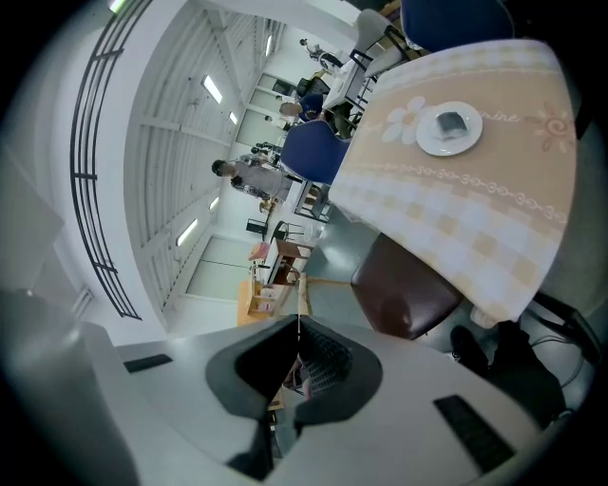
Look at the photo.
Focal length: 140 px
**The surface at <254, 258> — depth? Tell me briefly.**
From where the picture was taken, the surface at <254, 258> is about 449.6 centimeters away.

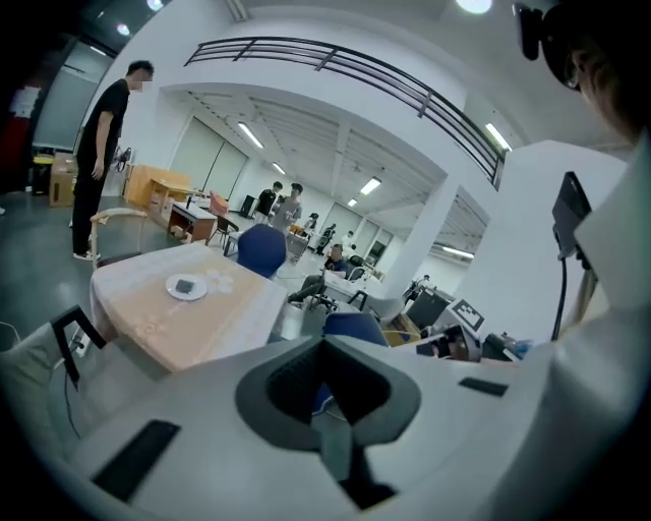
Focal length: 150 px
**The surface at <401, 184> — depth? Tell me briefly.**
From where the picture was taken, the surface at <401, 184> is about 279.1 centimeters away.

